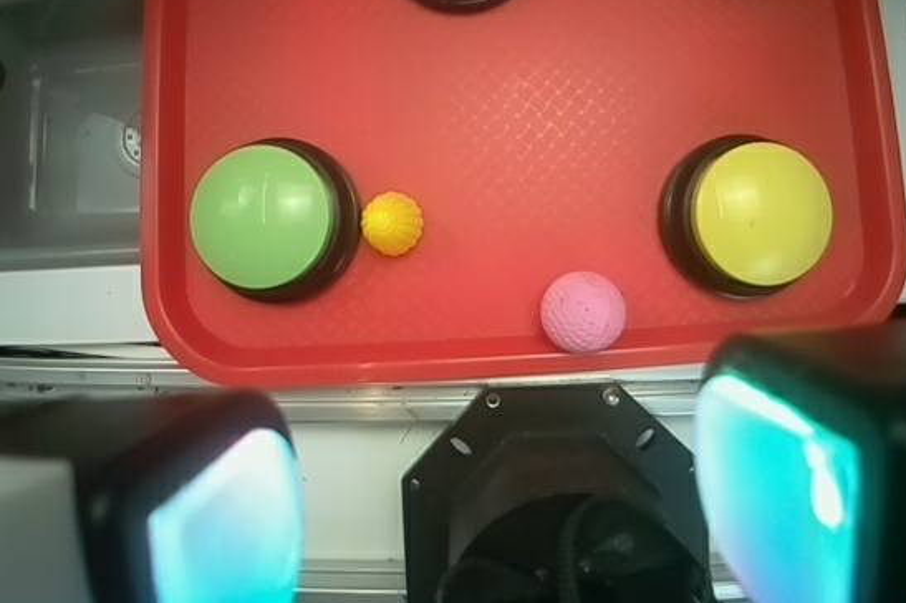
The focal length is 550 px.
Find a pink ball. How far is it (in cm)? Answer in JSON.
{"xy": [583, 312], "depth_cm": 25.9}
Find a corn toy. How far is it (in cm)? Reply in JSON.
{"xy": [393, 226], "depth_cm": 26.6}
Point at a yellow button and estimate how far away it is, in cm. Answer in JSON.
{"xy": [759, 211], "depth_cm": 26.5}
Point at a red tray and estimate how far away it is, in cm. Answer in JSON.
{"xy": [496, 88], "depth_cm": 30.5}
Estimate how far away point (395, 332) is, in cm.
29.4
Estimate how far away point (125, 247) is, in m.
0.29
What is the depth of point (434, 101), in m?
0.30
